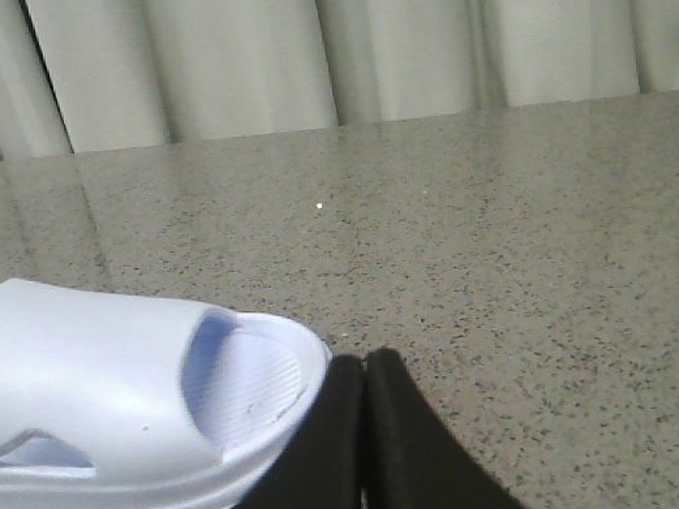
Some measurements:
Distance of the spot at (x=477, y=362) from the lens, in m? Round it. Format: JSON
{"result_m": 0.27}
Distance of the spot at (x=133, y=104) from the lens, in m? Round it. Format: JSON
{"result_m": 0.64}
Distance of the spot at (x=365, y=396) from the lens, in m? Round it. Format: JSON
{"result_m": 0.10}
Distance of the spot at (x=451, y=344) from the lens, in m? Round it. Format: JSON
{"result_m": 0.28}
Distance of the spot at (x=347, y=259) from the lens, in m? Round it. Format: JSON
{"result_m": 0.37}
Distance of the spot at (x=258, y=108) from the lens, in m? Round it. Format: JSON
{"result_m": 0.64}
